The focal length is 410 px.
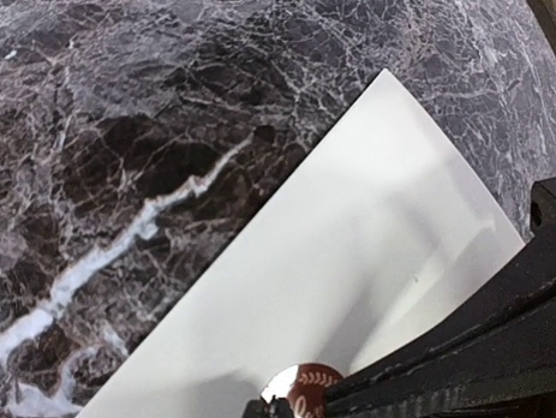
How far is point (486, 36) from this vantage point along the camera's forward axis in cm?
17.4

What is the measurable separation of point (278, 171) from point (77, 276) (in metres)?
0.060

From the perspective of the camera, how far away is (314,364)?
0.348ft

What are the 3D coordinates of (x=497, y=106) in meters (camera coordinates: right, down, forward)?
(0.099, -0.045, 0.164)

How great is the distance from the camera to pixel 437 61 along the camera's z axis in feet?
0.499

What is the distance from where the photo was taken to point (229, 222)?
105 millimetres

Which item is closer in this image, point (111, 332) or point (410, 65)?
point (111, 332)

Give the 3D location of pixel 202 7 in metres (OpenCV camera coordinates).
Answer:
(-0.023, -0.061, 0.114)

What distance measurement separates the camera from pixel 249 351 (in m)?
0.100

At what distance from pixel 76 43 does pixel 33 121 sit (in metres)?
0.025

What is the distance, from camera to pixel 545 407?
0.281 feet

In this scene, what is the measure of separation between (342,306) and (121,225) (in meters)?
0.063

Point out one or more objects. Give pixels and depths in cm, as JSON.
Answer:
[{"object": "table", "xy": [66, 87], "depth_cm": 9.4}]

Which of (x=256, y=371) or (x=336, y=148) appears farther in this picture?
(x=336, y=148)

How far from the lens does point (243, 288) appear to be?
0.103 meters

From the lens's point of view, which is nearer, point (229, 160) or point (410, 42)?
point (229, 160)

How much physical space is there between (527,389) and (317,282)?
0.061m

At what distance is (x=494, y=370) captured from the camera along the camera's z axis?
0.073 m
